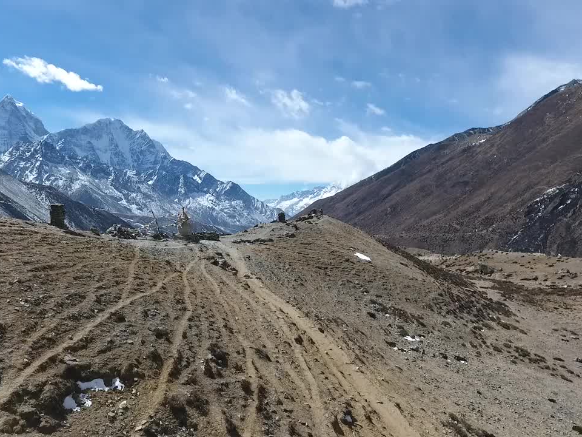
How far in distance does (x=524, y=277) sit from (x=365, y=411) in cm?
6669

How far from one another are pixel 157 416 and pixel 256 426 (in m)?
2.60

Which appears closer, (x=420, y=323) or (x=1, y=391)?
(x=1, y=391)

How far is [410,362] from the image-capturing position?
69.6 feet

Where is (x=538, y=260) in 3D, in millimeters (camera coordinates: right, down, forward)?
(45979, 7910, 76549)

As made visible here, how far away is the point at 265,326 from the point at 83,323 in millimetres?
8047

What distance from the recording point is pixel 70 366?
9.60 m

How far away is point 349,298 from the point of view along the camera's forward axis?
29.3m

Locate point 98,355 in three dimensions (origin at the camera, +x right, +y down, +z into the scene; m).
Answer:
(-5.26, 3.74, 10.69)

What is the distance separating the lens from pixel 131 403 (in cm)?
943

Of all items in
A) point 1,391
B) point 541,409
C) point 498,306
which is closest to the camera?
point 1,391

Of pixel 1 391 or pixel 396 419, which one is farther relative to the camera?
pixel 396 419

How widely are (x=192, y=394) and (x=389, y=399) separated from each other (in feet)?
25.7

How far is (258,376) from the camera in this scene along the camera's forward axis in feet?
42.2

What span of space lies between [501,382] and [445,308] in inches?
435

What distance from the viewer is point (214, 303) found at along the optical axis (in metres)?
19.0

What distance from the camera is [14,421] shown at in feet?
25.2

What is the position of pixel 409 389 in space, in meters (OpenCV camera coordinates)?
(4.96, 7.18, 17.00)

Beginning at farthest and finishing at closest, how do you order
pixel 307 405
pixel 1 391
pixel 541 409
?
pixel 541 409, pixel 307 405, pixel 1 391

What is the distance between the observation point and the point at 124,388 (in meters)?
9.91

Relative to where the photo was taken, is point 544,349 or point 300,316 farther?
point 544,349

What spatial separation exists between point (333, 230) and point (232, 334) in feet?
110

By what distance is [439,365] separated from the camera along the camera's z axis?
22148 mm
